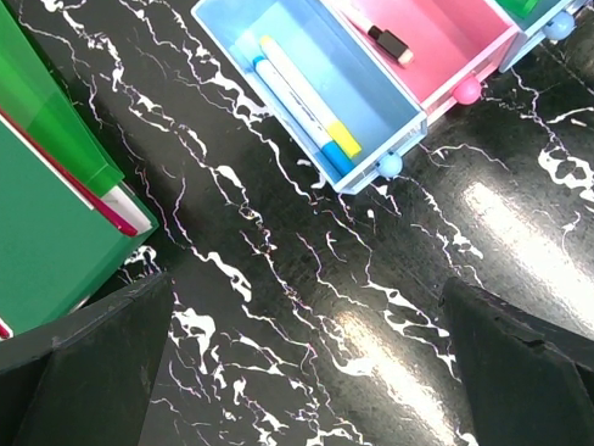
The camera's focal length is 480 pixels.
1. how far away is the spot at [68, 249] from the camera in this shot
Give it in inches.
The camera is 13.6 inches from the spot at [68, 249].
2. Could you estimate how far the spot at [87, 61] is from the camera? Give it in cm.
Maybe 43.6 centimeters.
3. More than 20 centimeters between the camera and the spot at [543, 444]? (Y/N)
N
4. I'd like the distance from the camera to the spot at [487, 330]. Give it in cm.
11.4 centimeters from the camera.
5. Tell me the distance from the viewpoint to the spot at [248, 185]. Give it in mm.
Its depth is about 400 millimeters.
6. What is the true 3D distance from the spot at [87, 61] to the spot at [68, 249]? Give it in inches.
The distance is about 7.5 inches.
